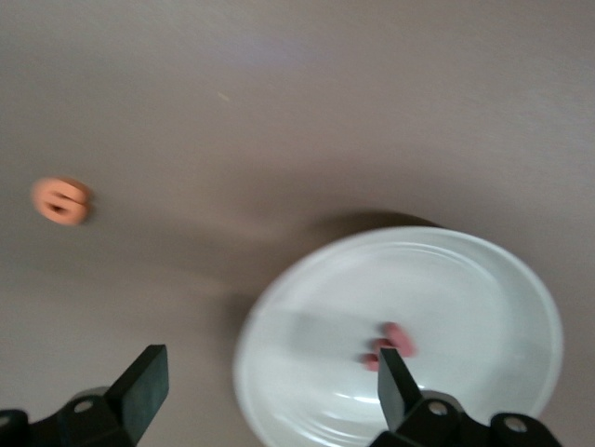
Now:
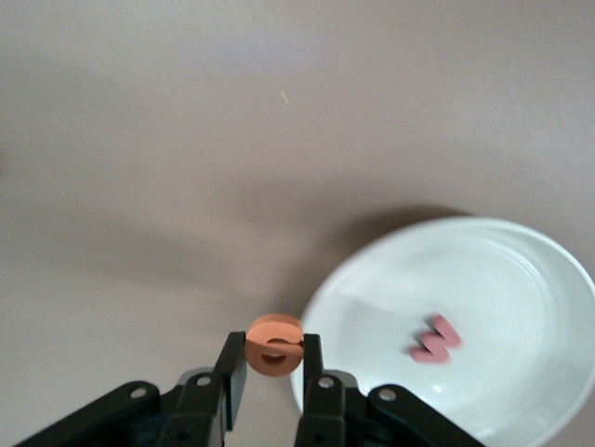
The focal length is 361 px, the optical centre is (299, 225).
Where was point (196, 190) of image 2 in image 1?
[138, 192]
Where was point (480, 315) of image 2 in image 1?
[436, 324]
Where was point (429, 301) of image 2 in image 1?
[382, 309]
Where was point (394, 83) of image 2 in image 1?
[343, 82]
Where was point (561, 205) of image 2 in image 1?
[519, 213]
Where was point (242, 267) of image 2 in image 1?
[189, 272]
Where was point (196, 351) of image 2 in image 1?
hidden
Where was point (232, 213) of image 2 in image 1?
[177, 216]
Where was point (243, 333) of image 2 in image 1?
[161, 346]
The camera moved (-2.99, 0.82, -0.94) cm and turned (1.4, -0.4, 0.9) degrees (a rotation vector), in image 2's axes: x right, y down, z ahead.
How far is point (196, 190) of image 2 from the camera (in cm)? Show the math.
In image 1: (138, 192)
Lens distortion: small
With the camera's turn undone = (138, 192) rotated by (-1.4, 0.4, -0.9) degrees = (141, 203)
Disparity in x = 141 - 196 = -55 px
Pixels from centre = 141 - 299 = -158 px
Depth = (focal length * move right - pixels from centre * move ahead) / disparity = (361 * (-2.99) - (-158) * (-0.94)) / (-55) = (-1079.39 - 148.52) / (-55) = -1227.91 / (-55) = 22.3 cm
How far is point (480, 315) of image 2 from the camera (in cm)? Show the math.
In image 1: (436, 324)
Lens distortion: small
With the camera's turn undone = (436, 324) rotated by (-1.4, 0.4, -0.9) degrees = (441, 332)
Disparity in x = 441 - 480 = -39 px
Pixels from centre = 441 - 299 = 142 px
Depth = (focal length * move right - pixels from centre * move ahead) / disparity = (361 * (-2.99) - 142 * (-0.94)) / (-39) = (-1079.39 - (-133.48)) / (-39) = -945.91 / (-39) = 24.3 cm
